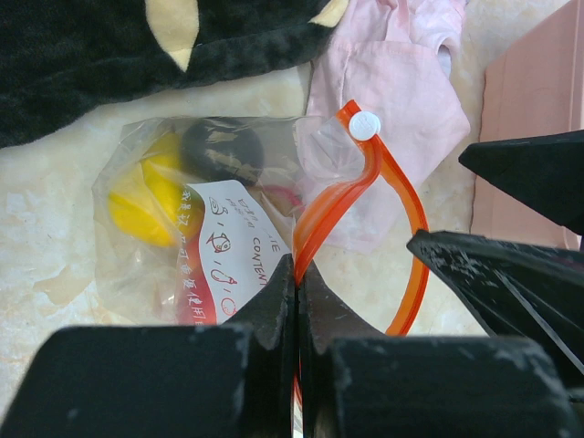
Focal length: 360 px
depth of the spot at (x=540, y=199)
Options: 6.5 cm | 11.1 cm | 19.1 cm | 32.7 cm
19.1 cm
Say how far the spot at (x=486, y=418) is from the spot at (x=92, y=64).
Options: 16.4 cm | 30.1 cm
30.1 cm
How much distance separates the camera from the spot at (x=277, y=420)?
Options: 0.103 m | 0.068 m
0.068 m
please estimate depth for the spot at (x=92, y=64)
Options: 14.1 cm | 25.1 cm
25.1 cm
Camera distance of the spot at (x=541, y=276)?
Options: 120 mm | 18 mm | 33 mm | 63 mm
120 mm
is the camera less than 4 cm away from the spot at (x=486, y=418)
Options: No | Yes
Yes
